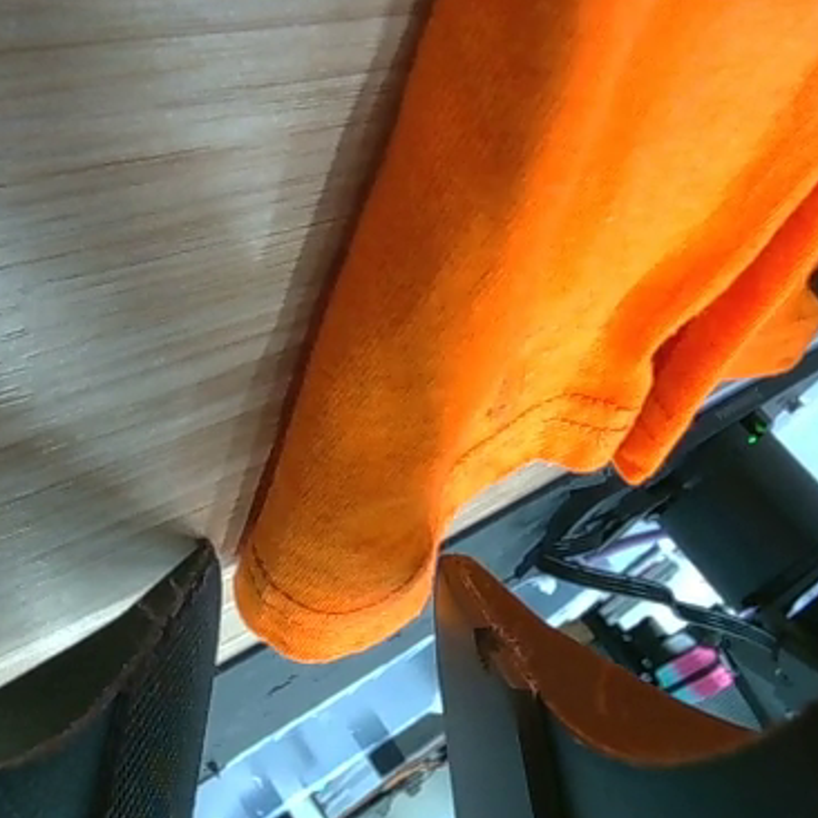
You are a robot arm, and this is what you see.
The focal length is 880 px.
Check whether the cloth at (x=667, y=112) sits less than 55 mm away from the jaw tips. no
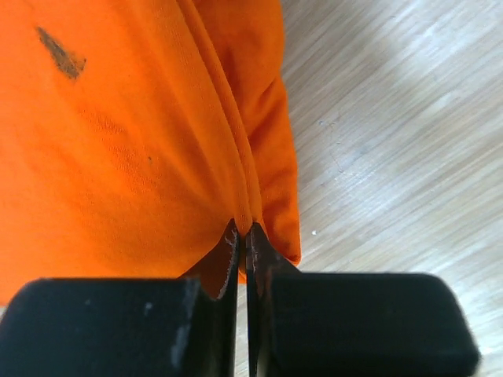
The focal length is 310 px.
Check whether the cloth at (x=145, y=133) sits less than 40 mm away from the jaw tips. no
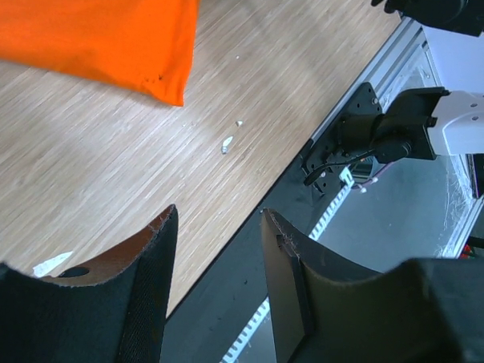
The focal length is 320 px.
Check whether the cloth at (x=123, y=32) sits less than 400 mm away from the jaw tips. yes
